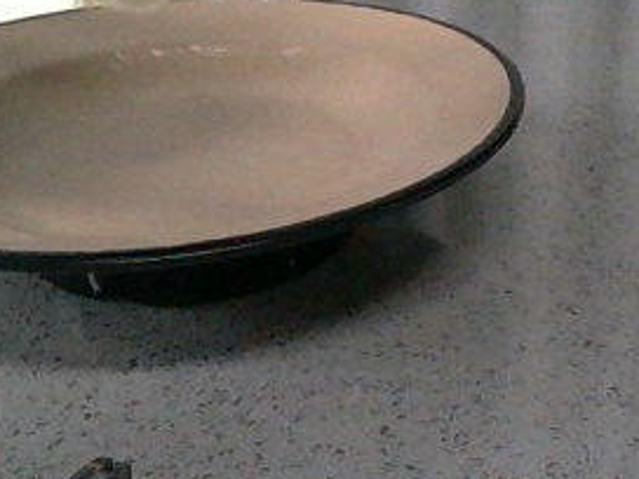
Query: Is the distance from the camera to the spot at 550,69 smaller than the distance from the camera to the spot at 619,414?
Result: Nope
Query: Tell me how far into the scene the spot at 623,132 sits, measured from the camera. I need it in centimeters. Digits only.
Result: 39.9
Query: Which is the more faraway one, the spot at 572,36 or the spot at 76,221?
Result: spot at 572,36
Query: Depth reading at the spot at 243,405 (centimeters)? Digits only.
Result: 24.2
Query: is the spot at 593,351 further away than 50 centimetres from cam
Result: Nope
